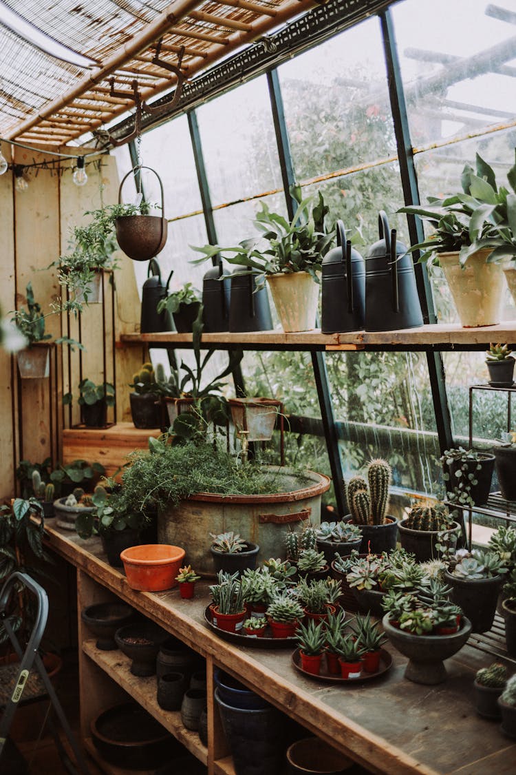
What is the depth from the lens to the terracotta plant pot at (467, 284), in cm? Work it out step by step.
Opposite edges: (480, 251), (480, 327)
True size parallel to the image plane ≈ 24.4 cm
Apparent size = 327 − 251 = 76 px
Focal length ≈ 710 px
Distance from the camera = focal length × true size ÷ apparent size = 710 × 24.4 ÷ 76 = 227.9 cm
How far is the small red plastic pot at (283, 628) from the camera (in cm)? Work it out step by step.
Opposite edges: (268, 622), (298, 625)
True size parallel to the image plane ≈ 9.9 cm
Apparent size = √((298 − 268)² + (625 − 622)²) = 30 px
Distance from the camera = focal length × true size ÷ apparent size = 710 × 9.9 ÷ 30 = 234.3 cm
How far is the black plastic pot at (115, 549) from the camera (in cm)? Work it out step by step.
Opposite edges: (119, 530), (119, 568)
True size parallel to the image plane ≈ 17.7 cm
Apparent size = 568 − 530 = 38 px
Distance from the camera = focal length × true size ÷ apparent size = 710 × 17.7 ÷ 38 = 330.7 cm
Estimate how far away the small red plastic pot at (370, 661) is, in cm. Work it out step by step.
Opposite edges: (371, 650), (371, 674)
True size parallel to the image plane ≈ 7.2 cm
Apparent size = 674 − 650 = 24 px
Distance from the camera = focal length × true size ÷ apparent size = 710 × 7.2 ÷ 24 = 213.0 cm
